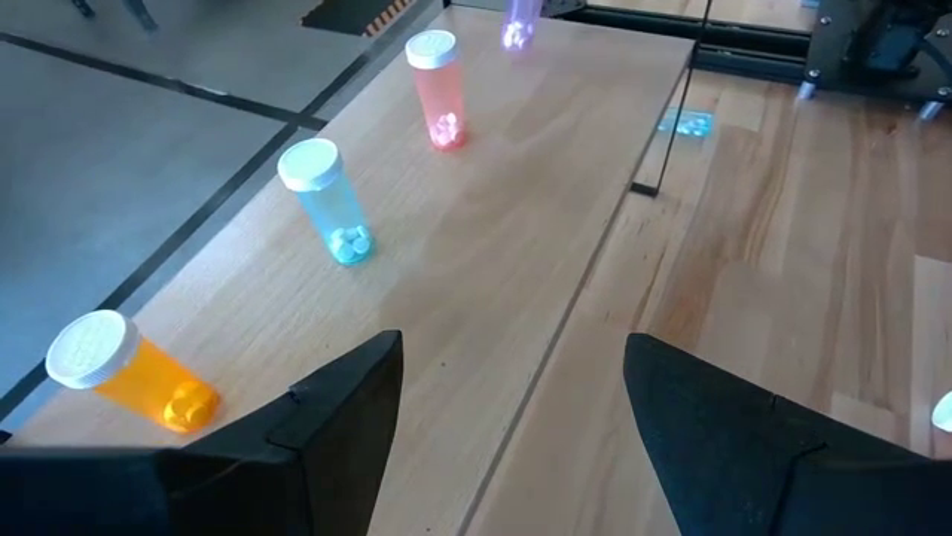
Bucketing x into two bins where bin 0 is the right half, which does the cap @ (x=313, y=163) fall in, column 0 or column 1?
column 1

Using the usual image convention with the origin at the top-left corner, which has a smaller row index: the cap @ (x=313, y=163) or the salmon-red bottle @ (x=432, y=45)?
the salmon-red bottle

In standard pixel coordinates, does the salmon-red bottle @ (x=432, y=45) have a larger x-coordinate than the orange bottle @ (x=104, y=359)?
yes

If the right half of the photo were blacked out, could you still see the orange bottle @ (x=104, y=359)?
yes

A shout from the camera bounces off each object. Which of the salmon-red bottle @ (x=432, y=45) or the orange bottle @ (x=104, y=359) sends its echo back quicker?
the orange bottle

